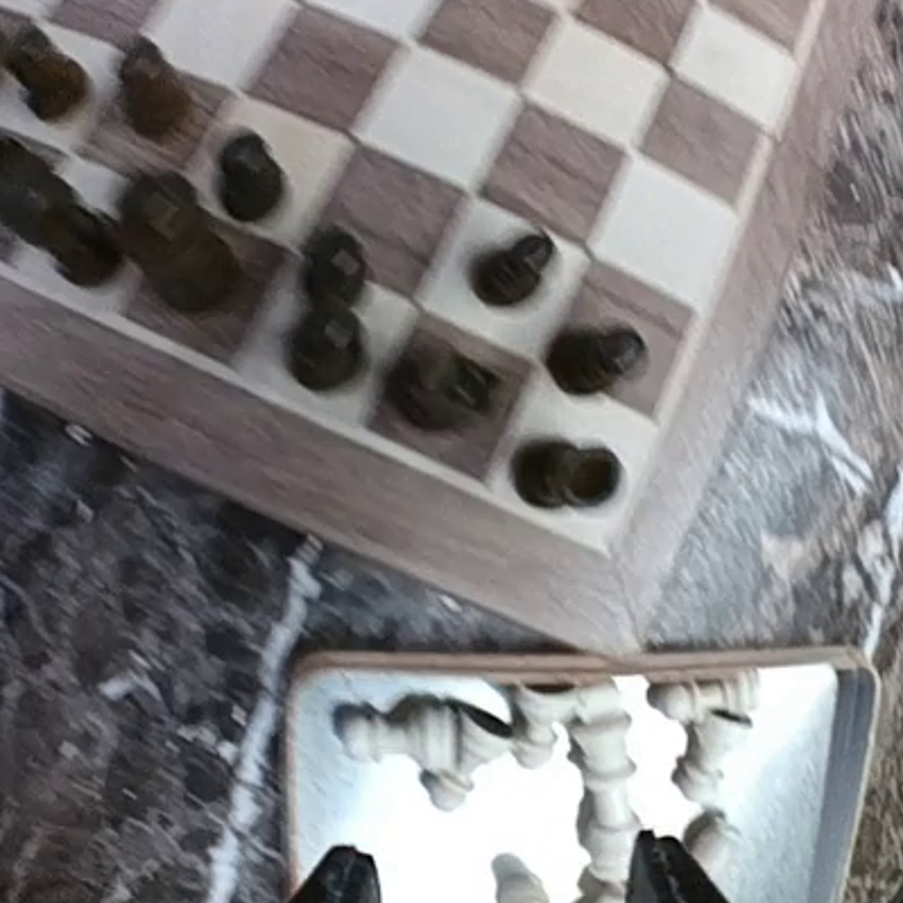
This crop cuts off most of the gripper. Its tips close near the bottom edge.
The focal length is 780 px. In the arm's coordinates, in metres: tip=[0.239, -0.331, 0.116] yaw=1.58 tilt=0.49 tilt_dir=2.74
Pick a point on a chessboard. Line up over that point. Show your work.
Chessboard: at (621, 89)
Going straight down, the gripper lands at: (421, 691)
Offset right in the image ≈ 0.049 m
Offset up in the image ≈ 0.151 m
Image right, in the arm's axes = (cos(yaw), sin(yaw)) = (cos(1.58), sin(1.58)) = (-0.009, 1.000)
Image up, in the arm's axes = (-sin(yaw), cos(yaw)) = (-1.000, -0.009)
Move = offset right × image right + offset up × image up = 0.049 × (-0.009, 1.000) + 0.151 × (-1.000, -0.009) = (-0.151, 0.048) m
Target = tip + move = (0.239, -0.331) + (-0.151, 0.048) = (0.088, -0.283) m
Distance to move = √((-0.151)² + 0.048²) = 0.158 m
Lined up before moving (within 0.02 m)? 0.158 ≥ 0.02, so no
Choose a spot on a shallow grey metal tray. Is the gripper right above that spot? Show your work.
Shallow grey metal tray: at (795, 779)
Going straight down, the gripper lands at: (421, 691)
Offset right in the image ≈ 0.114 m
Offset up in the image ≈ -0.041 m
Image right, in the arm's axes = (cos(yaw), sin(yaw)) = (cos(1.58), sin(1.58)) = (-0.009, 1.000)
Image up, in the arm's axes = (-sin(yaw), cos(yaw)) = (-1.000, -0.009)
Move = offset right × image right + offset up × image up = 0.114 × (-0.009, 1.000) + (-0.041) × (-1.000, -0.009) = (0.040, 0.114) m
Target = tip + move = (0.239, -0.331) + (0.040, 0.114) = (0.279, -0.217) m
Distance to move = √(0.040² + 0.114²) = 0.121 m
Lined up (within 0.02 m)? 0.121 ≥ 0.02, so no
